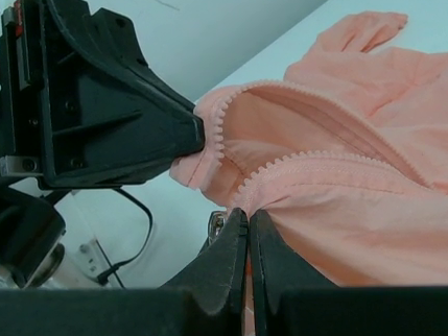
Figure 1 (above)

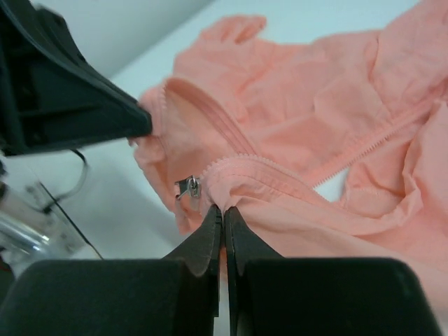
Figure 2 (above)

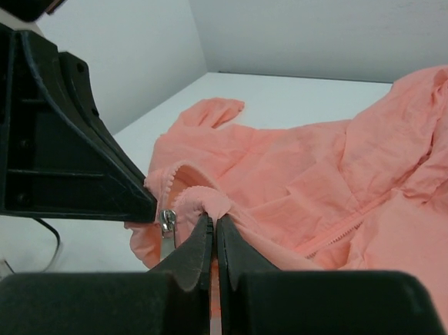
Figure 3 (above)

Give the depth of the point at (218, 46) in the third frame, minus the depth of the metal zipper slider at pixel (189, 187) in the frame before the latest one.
79.5 cm
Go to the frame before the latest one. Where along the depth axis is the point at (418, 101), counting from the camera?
32.0 cm
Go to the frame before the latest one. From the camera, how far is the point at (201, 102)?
19.4 cm
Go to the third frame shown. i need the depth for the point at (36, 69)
16.2 cm
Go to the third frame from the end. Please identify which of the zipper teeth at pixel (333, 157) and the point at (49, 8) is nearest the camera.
the zipper teeth at pixel (333, 157)
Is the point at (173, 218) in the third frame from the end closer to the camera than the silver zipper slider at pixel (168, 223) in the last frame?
no
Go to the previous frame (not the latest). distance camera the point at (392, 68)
33.9 cm
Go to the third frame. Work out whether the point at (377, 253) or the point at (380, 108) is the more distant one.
the point at (380, 108)
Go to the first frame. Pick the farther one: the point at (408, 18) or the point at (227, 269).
the point at (408, 18)
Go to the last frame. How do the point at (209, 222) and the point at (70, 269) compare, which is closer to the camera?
the point at (209, 222)
